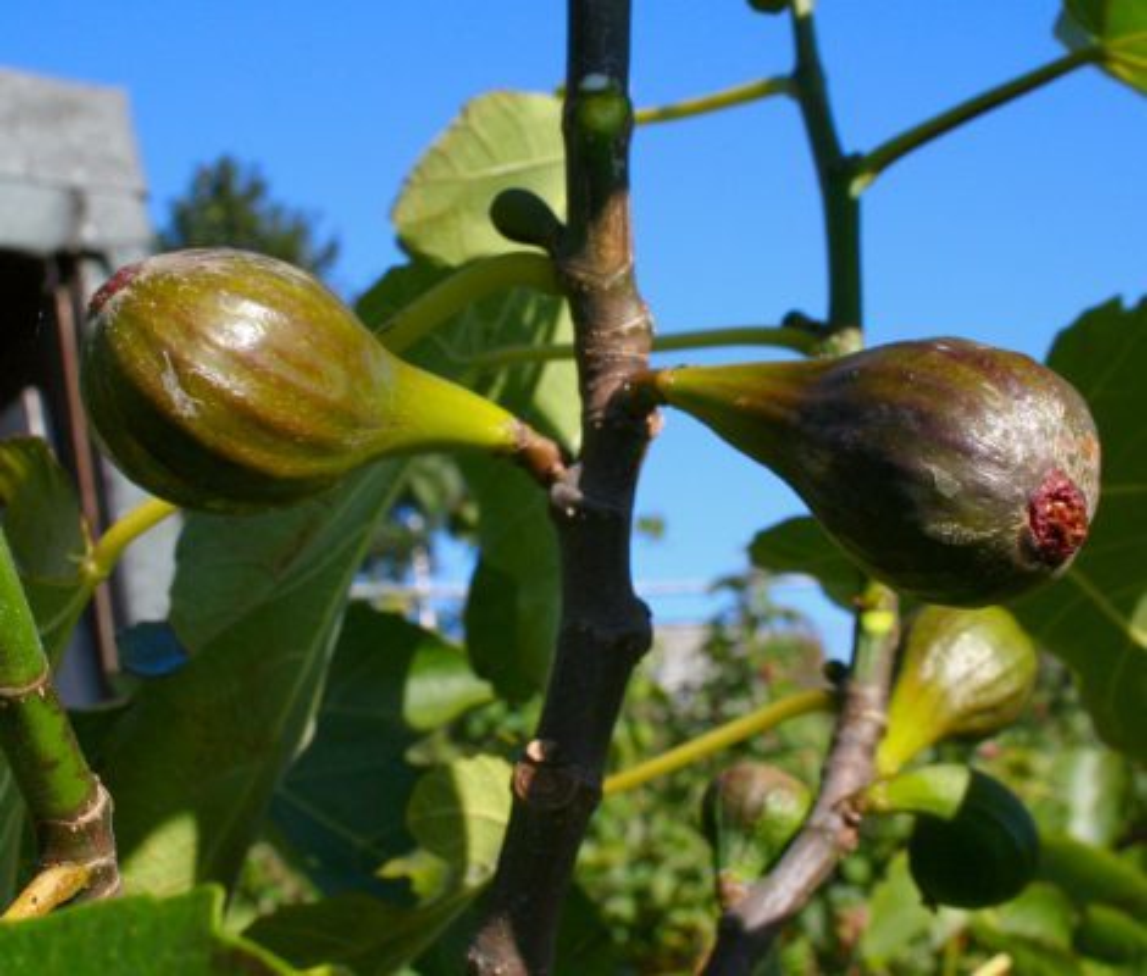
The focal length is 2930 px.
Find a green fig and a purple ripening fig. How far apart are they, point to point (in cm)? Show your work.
Green fig: at (257, 386), depth ~ 46.5 cm
Purple ripening fig: at (918, 457), depth ~ 45.5 cm
Gap across the image ~ 10.4 cm
Depth gap = 46.5 - 45.5 = 1.0 cm
Straight-line distance = sqrt(gap across the image**2 + depth gap**2) = sqrt(10.4**2 + 1.0**2) = 10.4 cm
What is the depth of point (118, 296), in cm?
47.2
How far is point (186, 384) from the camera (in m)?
0.463
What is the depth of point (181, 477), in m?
0.470
